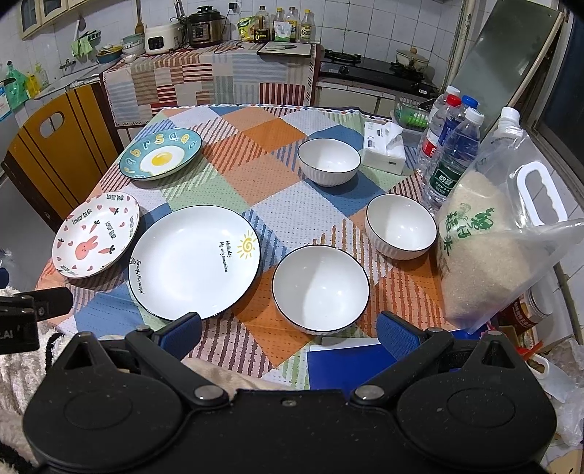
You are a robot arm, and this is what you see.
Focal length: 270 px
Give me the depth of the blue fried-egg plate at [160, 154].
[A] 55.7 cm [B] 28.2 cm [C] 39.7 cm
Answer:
A
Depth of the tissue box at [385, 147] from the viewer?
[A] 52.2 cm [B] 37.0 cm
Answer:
A
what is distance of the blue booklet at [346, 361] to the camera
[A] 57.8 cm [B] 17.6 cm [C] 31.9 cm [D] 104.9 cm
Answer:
C
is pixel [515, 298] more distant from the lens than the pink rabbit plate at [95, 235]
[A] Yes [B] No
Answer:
B
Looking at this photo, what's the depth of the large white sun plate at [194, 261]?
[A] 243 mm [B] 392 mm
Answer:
B
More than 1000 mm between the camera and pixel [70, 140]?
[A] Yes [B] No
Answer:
B
